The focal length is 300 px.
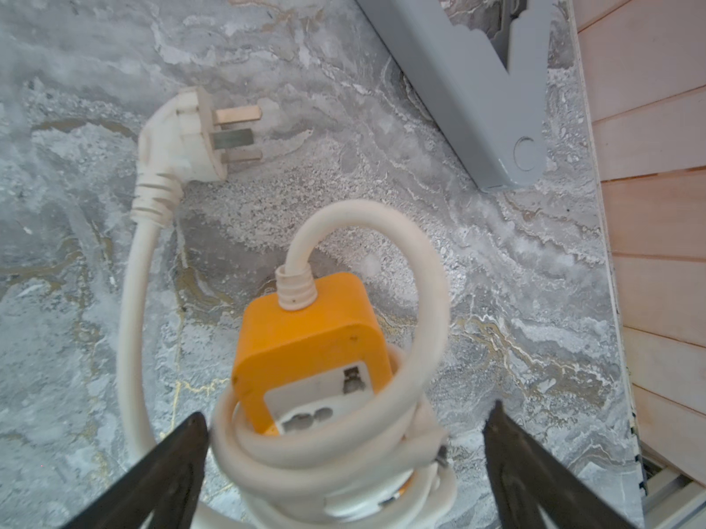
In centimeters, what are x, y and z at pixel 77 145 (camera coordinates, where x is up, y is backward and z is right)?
(4.9, -12.7, -12.1)

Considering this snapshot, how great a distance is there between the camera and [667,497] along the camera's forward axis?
0.283 m

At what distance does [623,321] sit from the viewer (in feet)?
0.899

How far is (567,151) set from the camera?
195 millimetres

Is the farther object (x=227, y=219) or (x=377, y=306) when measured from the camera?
(x=377, y=306)

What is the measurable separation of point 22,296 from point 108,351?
0.041 meters

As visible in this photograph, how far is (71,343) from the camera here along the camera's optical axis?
0.445ft

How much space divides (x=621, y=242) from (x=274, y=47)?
29.8cm

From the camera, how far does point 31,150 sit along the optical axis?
4.85 inches

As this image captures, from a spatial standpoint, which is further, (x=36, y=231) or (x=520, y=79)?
(x=520, y=79)

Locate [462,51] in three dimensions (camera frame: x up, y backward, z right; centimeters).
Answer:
(9.7, -14.3, 5.3)

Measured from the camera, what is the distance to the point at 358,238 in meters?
0.164

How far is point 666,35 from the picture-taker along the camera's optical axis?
0.614ft

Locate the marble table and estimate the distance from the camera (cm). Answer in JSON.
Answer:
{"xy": [34, 298], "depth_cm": 13.0}

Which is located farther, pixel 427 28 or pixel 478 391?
pixel 478 391

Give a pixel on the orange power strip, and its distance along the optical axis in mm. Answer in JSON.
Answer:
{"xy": [309, 339], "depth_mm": 89}

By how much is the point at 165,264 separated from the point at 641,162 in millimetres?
323

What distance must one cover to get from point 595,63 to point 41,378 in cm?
38.7

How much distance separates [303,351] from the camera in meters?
0.089
